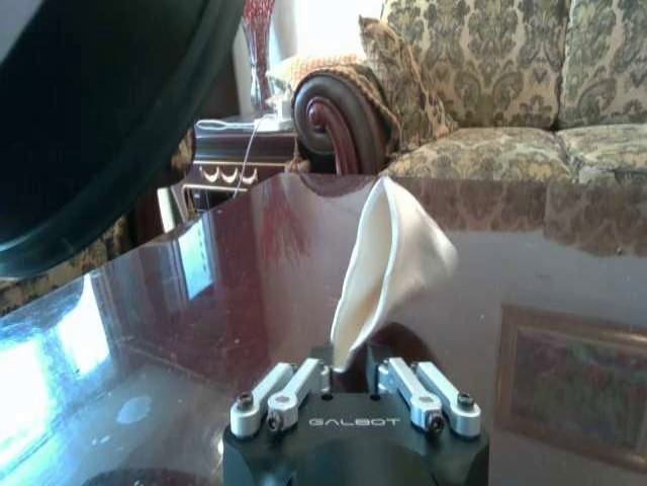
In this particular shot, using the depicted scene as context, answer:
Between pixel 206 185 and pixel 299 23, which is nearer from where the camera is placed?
pixel 206 185

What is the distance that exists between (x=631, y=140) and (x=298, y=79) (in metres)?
1.203

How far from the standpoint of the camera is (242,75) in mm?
2334

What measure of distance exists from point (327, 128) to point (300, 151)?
0.521ft

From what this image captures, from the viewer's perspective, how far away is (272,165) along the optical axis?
140.0cm

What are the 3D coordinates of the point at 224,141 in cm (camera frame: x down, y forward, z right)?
(-36.5, 149.6, -45.8)

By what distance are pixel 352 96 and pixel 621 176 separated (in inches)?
28.61

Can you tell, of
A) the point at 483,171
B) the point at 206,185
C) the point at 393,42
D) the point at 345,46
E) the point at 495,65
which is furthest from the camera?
the point at 345,46

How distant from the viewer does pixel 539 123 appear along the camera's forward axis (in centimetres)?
128.3

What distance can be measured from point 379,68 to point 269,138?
493 millimetres

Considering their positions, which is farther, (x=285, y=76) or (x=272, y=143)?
(x=285, y=76)

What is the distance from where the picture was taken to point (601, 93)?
1.188m

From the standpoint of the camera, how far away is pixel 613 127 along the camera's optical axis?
1.074m

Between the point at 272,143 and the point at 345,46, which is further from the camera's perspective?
the point at 345,46

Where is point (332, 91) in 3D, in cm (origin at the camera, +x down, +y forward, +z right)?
(-39.1, 109.6, 2.2)

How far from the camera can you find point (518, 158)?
0.910 meters

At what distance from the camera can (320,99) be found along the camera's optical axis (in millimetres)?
1113

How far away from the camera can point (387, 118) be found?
1.111 meters

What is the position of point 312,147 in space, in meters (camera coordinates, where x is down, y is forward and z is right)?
(-0.273, 1.188, -0.045)

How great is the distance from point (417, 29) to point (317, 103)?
2.148ft

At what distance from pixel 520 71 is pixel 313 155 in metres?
0.868

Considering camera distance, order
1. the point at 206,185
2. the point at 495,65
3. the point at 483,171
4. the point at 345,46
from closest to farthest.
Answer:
the point at 483,171 → the point at 495,65 → the point at 206,185 → the point at 345,46

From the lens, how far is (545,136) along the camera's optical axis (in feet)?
3.706
